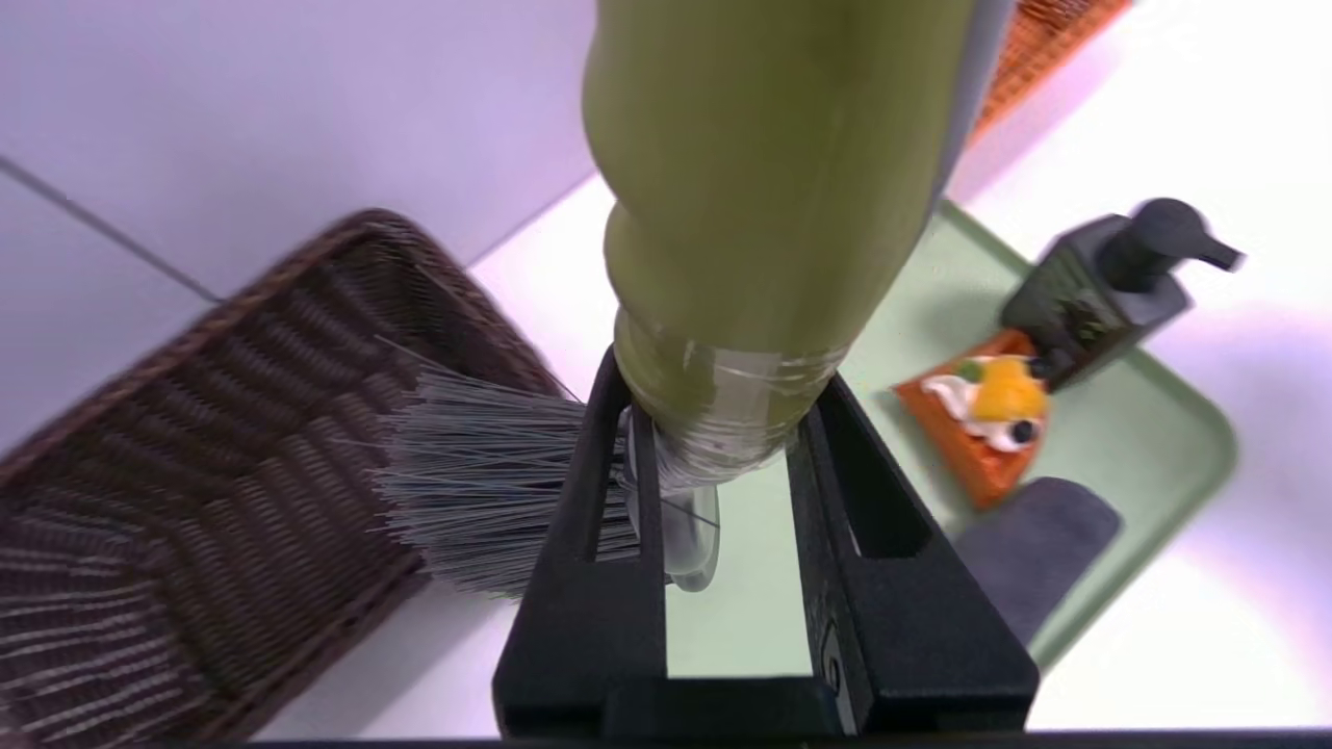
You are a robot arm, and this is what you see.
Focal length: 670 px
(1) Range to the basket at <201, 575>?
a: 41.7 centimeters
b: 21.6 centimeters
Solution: a
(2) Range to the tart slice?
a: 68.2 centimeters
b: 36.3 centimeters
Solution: b
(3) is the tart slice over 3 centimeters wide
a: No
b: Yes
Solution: b
